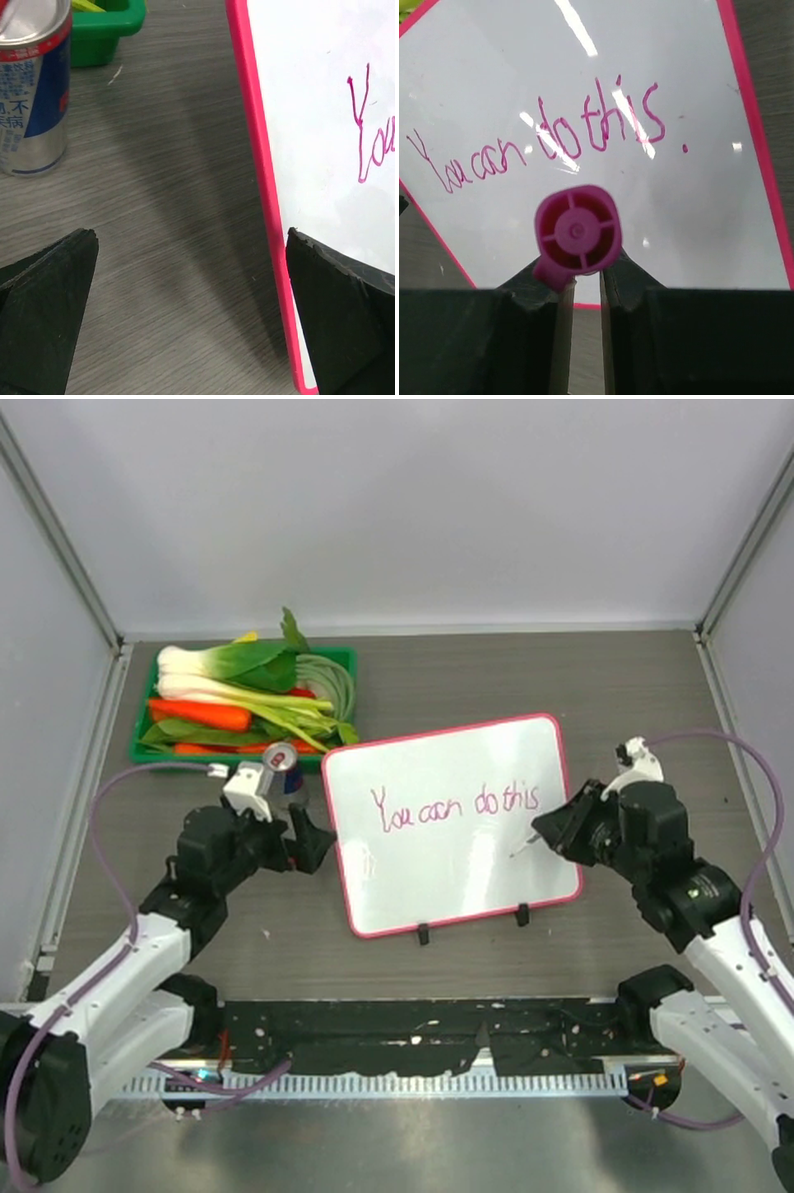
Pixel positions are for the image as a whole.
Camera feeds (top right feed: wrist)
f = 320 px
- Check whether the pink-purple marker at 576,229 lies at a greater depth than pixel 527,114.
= nope
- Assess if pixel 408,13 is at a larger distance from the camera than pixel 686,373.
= yep
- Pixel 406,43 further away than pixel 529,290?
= yep
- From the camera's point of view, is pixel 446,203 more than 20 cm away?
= yep
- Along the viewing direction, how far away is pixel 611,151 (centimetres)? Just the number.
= 20.3
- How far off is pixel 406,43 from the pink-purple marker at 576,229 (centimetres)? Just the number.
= 24.0
